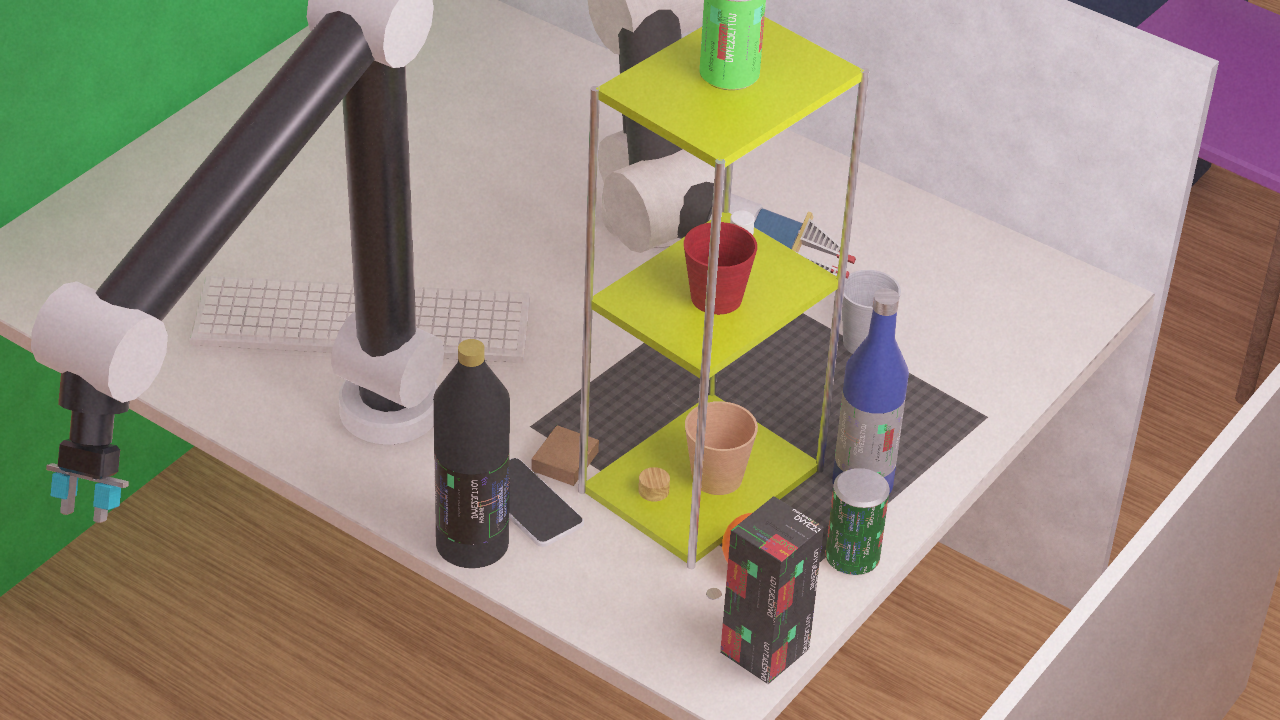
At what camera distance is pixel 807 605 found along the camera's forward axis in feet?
9.877

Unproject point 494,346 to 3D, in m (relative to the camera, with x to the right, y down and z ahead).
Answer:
(-0.189, -0.018, 3.433)

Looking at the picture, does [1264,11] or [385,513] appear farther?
[1264,11]

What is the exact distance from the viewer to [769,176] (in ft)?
12.332

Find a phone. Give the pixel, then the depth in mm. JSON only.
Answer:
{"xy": [539, 507], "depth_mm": 3224}

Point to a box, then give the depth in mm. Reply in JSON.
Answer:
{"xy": [771, 589], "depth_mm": 2936}

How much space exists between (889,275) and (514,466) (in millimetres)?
567

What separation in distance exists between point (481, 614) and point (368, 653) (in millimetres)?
184

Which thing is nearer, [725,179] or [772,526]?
[772,526]

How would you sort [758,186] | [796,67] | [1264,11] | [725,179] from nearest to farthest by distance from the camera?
[796,67], [725,179], [758,186], [1264,11]

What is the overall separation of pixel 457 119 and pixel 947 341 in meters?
0.817

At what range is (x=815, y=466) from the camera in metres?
3.292

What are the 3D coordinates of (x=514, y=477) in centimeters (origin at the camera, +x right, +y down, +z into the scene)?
(-15.5, 14.5, 326.2)

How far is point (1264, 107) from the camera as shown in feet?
13.919

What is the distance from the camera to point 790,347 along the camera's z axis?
3.479m

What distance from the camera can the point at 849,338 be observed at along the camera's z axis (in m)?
3.459

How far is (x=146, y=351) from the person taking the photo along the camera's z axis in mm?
2772

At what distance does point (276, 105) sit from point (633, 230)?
0.618 m

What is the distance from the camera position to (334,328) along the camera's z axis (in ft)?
11.311
